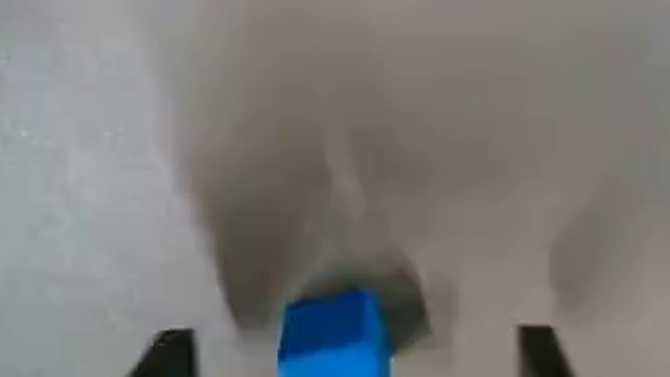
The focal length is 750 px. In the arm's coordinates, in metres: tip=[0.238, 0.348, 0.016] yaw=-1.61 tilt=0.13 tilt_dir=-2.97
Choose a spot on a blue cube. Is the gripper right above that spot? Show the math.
Blue cube: pixel (338, 358)
Spot straight below the gripper: (363, 348)
Gap right in the image ~ -0.005 m
Gap up in the image ~ 0.004 m
Image right, in the arm's axes = (cos(yaw), sin(yaw)) = (cos(-1.61), sin(-1.61)) = (-0.039, -0.999)
Image up, in the arm's axes = (-sin(yaw), cos(yaw)) = (0.999, -0.039)
Move = gap right * image right + gap up * image up = -0.005 * (-0.039, -0.999) + 0.004 * (0.999, -0.039) = (0.004, 0.005) m
New position = tip + move = (0.238, 0.348) + (0.004, 0.005) = (0.242, 0.353) m
Length of the move = sqrt(0.004**2 + 0.005**2) = 0.006 m
Lined up (within 0.02 m)? 0.006 < 0.02, so yes
